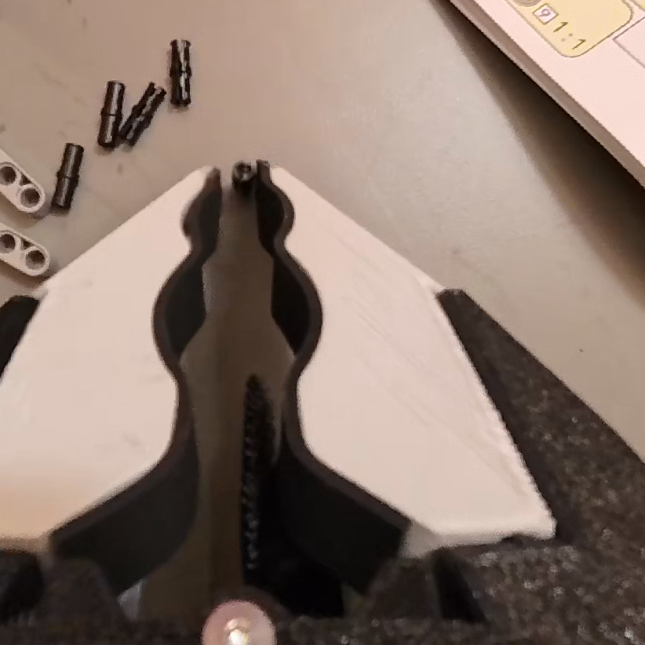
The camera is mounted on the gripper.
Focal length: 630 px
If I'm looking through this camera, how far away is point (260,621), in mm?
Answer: 57
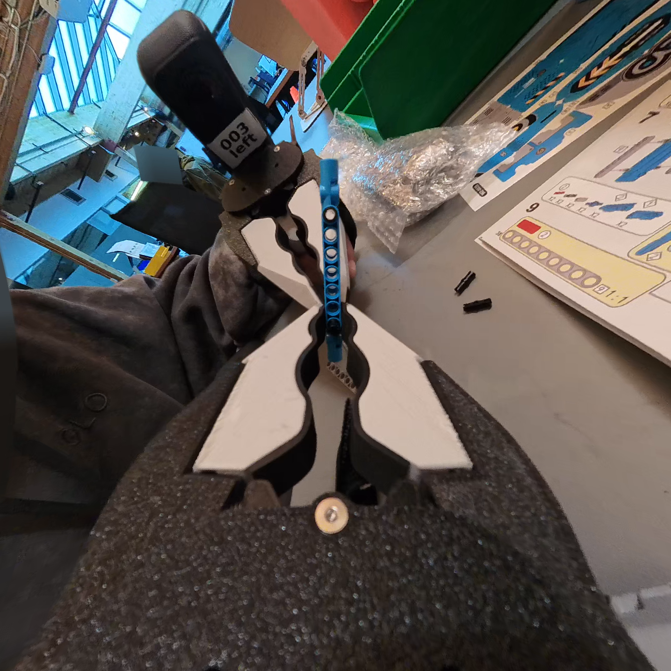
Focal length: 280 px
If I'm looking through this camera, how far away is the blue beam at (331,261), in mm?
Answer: 120
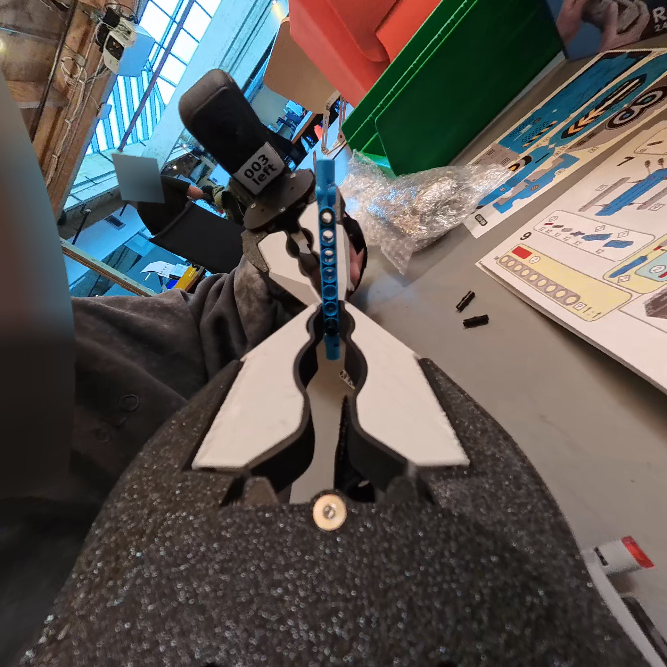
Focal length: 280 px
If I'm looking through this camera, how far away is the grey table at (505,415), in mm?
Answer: 154
